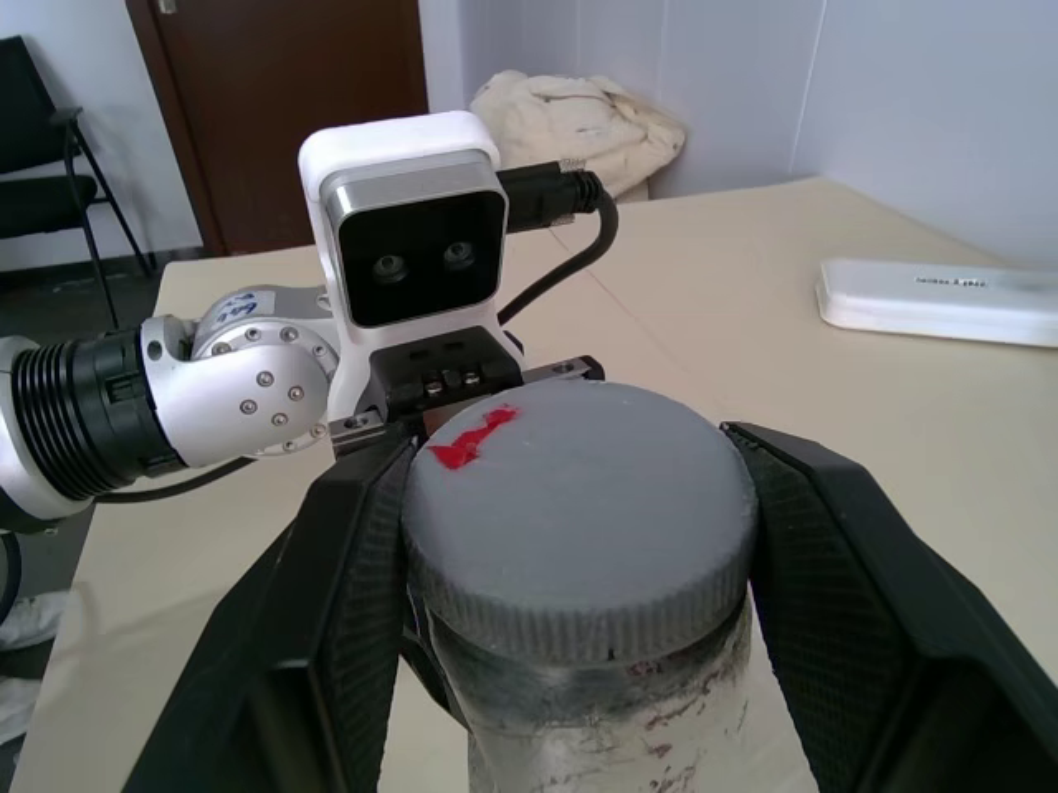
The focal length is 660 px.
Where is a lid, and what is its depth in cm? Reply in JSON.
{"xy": [582, 512], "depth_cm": 8.2}
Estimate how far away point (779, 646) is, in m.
0.080
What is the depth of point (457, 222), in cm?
15.7
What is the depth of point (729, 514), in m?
0.081
